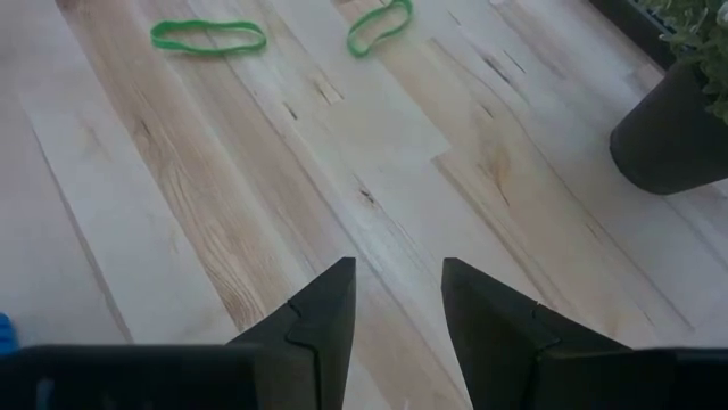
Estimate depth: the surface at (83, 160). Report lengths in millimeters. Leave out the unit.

213

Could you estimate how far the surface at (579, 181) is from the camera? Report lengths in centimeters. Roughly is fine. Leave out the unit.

26

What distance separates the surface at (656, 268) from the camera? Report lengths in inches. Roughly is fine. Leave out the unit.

10

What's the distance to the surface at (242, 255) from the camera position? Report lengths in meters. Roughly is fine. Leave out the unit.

0.21

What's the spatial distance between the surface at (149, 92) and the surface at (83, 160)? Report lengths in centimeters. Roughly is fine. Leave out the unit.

6

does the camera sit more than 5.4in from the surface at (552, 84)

yes

